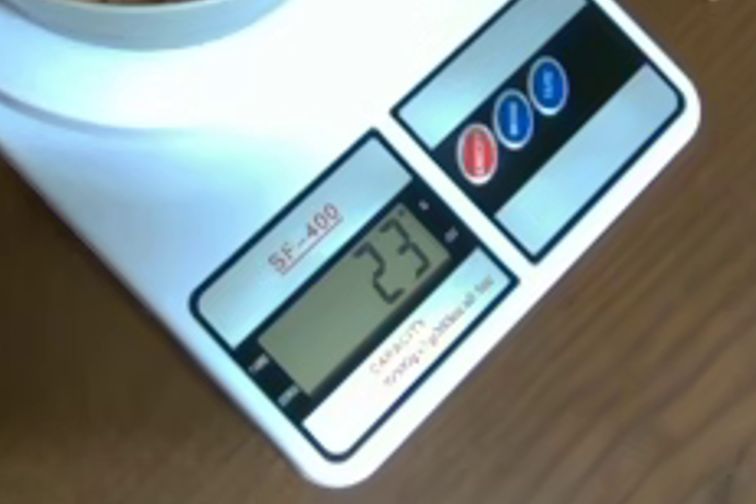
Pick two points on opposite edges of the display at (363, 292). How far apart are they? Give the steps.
Real span ~ 5.0 cm
Endpoints: (285, 369), (426, 232)
Span in the image = sqrt((426 - 285)**2 + (369 - 232)**2) = 197 px
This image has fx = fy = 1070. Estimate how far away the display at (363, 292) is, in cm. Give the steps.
Depth = focal length * real span / span in the image = 1070 * 5.0 / 197 = 27.2 cm
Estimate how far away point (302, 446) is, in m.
0.26
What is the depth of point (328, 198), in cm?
27.3
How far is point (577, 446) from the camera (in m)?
0.28
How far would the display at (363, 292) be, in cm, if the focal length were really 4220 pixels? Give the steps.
Depth = focal length * real span / span in the image = 4220 * 5.0 / 197 = 107.1 cm
